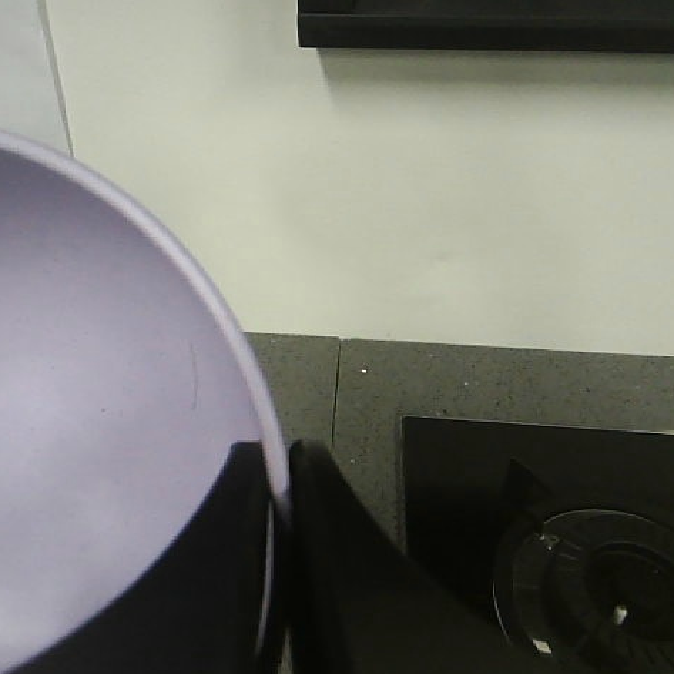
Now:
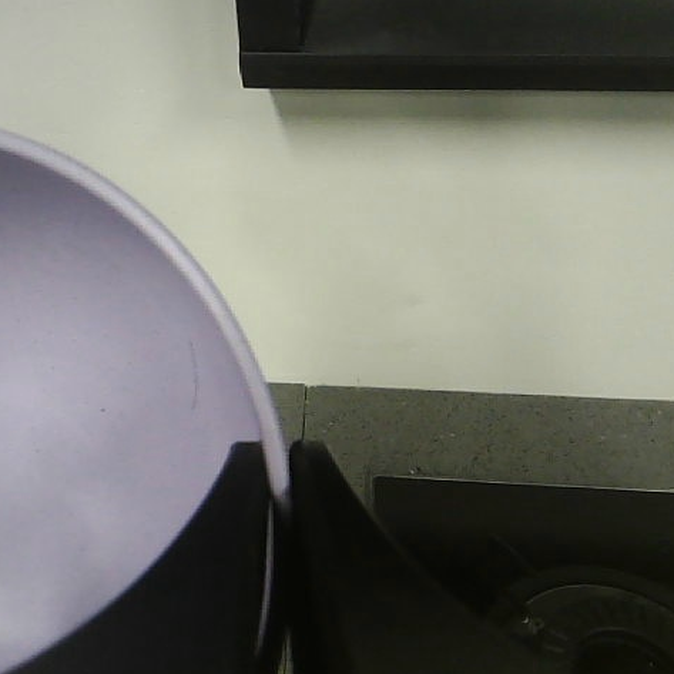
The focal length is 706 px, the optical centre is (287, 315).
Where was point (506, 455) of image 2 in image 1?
[526, 401]
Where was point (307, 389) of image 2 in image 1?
[341, 342]
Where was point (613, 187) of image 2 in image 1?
[632, 149]
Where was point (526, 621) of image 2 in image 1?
[543, 538]
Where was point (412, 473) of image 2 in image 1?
[438, 414]
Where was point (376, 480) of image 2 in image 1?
[405, 420]
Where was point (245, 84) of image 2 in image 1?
[301, 44]
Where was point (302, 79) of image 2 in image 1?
[354, 38]
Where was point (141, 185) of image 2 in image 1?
[197, 143]
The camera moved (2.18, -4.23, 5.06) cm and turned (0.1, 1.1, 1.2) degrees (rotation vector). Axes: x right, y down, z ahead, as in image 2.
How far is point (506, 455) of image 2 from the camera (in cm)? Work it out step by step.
In image 1: (526, 401)
Lens distortion: small
Corrected for the turn = (526, 401) rotated by (-0.1, -1.1, -1.2) degrees = (513, 397)
Shift in y = 397 - 455 = -58 px
Pixels from centre = 397 - 315 = 82 px
Depth = (focal length × move down - pixels from centre × move ahead) / shift = (706 × (-4.23) - 82 × 5.06) / (-58) = (-2986.38 - 414.92) / (-58) = -3401.3 / (-58) = 58.6 cm
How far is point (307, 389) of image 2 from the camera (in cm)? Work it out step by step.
In image 1: (341, 342)
Lens distortion: small
Corrected for the turn = (341, 342) rotated by (-0.1, -1.1, -1.2) degrees = (328, 342)
Shift in y = 342 - 389 = -47 px
Pixels from centre = 342 - 315 = 27 px
Depth = (focal length × move down - pixels from centre × move ahead) / shift = (706 × (-4.23) - 27 × 5.06) / (-47) = (-2986.38 - 136.62) / (-47) = -3123 / (-47) = 66.4 cm
